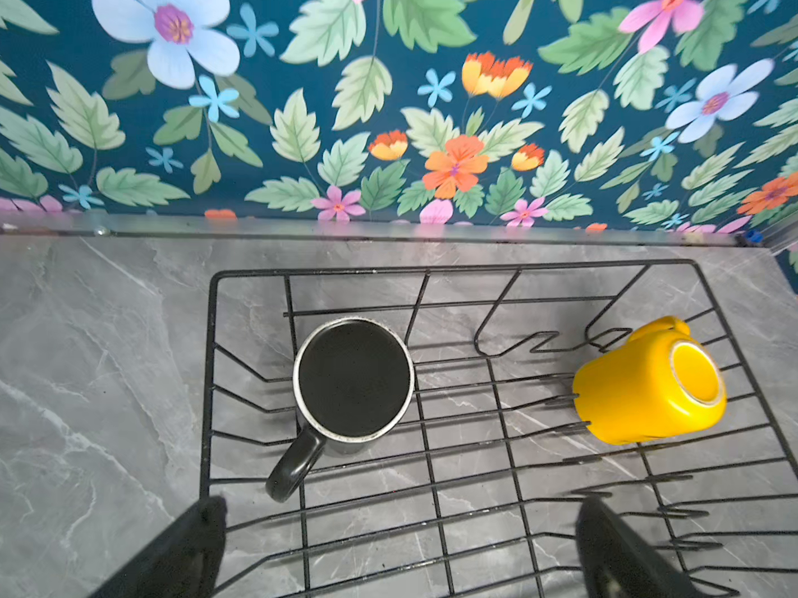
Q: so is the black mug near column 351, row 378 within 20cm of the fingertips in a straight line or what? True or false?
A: true
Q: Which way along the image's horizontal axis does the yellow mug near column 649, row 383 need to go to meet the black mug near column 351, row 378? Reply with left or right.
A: left
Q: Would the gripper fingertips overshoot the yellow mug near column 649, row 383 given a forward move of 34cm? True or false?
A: true
